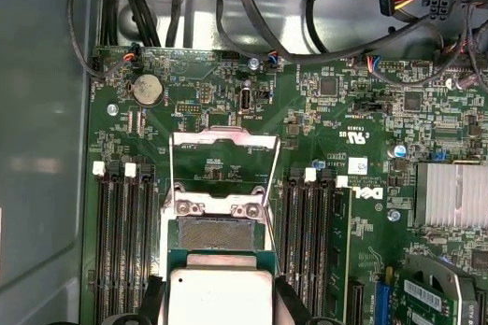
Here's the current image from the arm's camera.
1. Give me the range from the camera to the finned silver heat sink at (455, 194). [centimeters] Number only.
24.1
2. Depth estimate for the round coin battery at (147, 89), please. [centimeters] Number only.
24.8
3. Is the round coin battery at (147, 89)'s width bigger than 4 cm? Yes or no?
No
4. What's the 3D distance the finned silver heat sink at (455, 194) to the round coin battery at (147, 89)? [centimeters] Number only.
21.5
